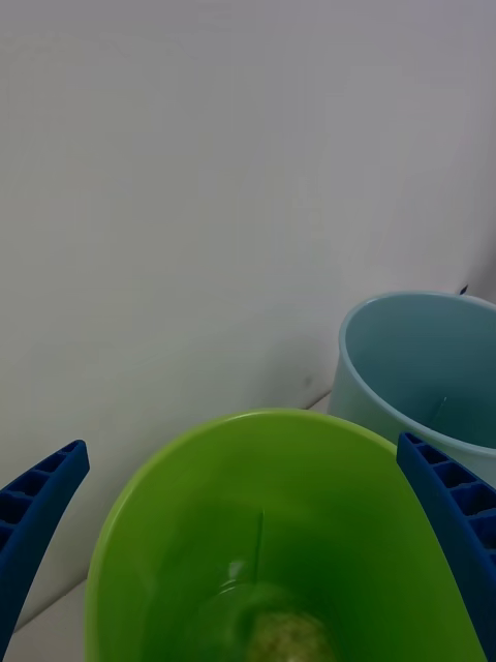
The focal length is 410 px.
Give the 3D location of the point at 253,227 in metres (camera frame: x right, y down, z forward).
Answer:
(0.006, -0.084, 0.321)

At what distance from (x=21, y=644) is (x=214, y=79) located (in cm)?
44.3

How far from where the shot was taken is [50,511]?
110mm

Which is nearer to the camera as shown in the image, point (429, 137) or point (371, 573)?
point (371, 573)

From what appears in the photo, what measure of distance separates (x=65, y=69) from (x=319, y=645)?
38.9 centimetres

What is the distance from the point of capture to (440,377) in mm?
371

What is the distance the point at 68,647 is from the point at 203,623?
0.403 feet

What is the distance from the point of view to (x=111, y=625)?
176 millimetres

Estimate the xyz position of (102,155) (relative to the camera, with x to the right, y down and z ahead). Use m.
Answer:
(-0.078, -0.097, 0.220)

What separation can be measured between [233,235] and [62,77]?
150 mm

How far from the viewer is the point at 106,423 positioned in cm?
30.9

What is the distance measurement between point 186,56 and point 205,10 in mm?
25

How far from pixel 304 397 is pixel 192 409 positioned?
18.9 centimetres

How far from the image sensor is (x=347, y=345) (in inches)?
11.99

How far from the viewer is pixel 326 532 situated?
0.276m

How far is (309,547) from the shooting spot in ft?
0.957

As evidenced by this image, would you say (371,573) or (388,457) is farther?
(371,573)

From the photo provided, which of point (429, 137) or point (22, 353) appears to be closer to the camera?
point (22, 353)

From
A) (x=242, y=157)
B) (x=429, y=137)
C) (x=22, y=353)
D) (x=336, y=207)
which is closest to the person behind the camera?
(x=22, y=353)

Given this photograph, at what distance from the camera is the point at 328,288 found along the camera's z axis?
437 millimetres

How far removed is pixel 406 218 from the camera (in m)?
0.490

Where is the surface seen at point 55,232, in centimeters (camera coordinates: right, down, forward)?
(-10.5, -5.5, 22.1)

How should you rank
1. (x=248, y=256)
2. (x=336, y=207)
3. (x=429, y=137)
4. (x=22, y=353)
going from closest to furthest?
(x=22, y=353) < (x=248, y=256) < (x=336, y=207) < (x=429, y=137)
